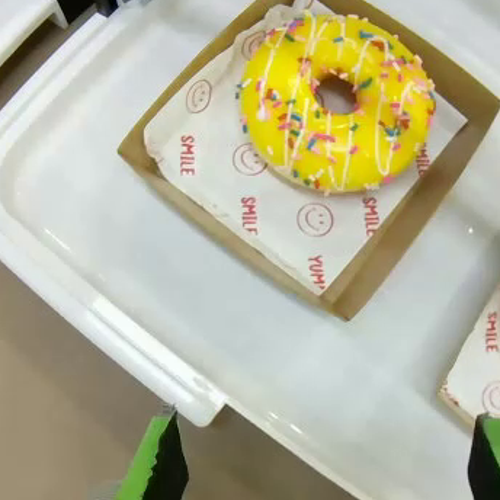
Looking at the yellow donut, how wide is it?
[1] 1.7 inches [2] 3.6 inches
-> 2
